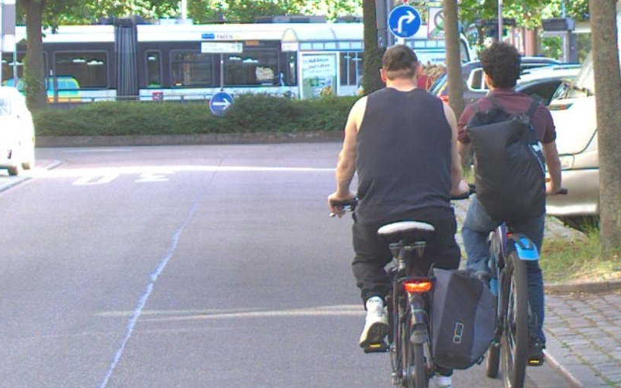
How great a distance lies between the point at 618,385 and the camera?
45.9 ft

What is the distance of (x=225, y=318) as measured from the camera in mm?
18244

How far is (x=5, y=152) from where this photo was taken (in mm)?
43840

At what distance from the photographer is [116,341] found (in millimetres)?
16600

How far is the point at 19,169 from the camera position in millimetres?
44256

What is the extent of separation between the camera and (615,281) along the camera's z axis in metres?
19.5

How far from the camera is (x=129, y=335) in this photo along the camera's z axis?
17.1 meters
